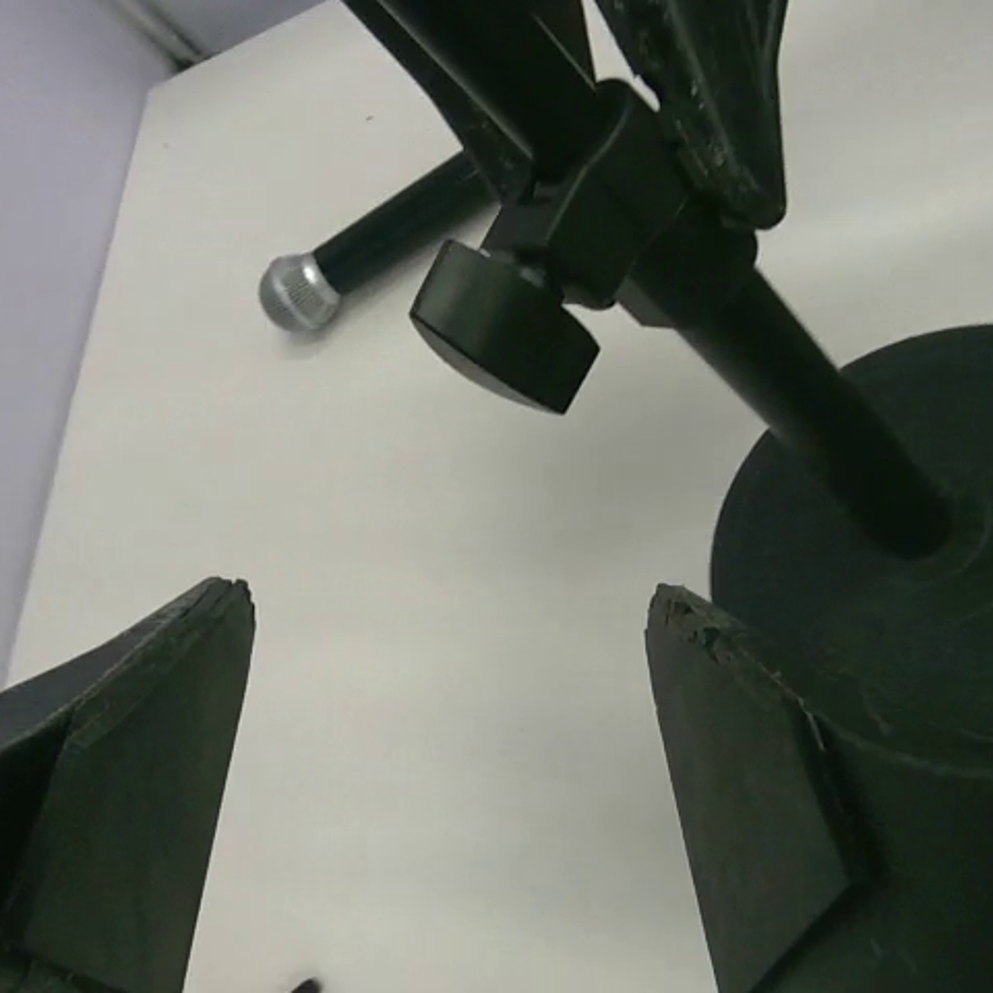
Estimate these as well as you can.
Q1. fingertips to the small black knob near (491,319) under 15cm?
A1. Yes.

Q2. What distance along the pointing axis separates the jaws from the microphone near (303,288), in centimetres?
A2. 34.8cm.

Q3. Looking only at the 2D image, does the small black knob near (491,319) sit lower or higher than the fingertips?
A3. Higher.

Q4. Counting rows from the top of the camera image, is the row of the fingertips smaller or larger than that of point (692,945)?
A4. Smaller.

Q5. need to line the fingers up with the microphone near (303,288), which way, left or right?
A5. Left.

